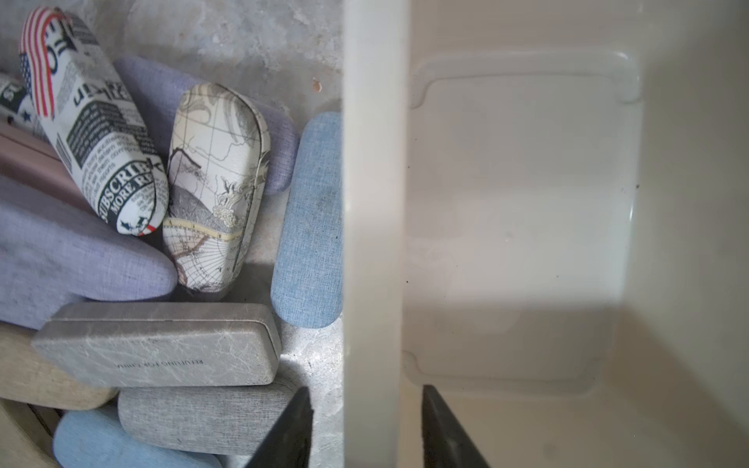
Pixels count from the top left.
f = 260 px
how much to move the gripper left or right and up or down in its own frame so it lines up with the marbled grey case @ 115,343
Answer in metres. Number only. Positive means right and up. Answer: -0.187, -0.059
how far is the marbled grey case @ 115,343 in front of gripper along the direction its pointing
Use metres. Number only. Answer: 0.082
